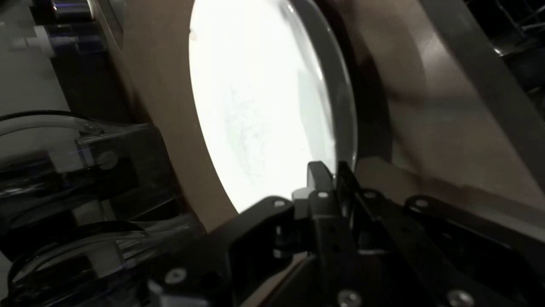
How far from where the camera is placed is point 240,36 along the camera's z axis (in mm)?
224

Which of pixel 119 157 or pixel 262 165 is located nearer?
pixel 262 165

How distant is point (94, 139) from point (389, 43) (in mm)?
491

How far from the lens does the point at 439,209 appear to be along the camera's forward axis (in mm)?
116

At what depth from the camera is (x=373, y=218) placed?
116 mm

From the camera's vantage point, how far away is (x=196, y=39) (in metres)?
0.261

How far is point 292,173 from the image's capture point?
0.739 ft

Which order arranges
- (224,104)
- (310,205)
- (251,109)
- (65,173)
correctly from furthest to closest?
(65,173), (224,104), (251,109), (310,205)

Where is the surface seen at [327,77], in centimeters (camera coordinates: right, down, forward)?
(2.6, -3.7, 15.2)

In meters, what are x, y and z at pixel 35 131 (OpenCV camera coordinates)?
(-0.350, -0.033, 0.458)

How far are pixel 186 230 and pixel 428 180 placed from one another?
1.381ft

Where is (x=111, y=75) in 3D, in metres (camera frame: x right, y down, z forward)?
(-0.368, -0.178, 0.706)

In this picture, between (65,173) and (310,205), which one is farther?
(65,173)

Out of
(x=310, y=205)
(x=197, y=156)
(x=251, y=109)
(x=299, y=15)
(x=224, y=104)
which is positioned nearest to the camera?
(x=310, y=205)

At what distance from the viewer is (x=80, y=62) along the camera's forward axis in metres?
0.690

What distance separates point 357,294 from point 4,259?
0.582 metres

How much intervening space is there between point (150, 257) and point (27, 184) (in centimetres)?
20.7

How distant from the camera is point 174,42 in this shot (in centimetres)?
36.9

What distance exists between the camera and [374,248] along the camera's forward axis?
12.0 cm

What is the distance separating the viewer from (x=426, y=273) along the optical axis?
0.253ft

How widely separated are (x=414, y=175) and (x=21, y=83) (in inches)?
30.80

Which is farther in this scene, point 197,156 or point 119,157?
point 119,157

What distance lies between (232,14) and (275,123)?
8.2 centimetres
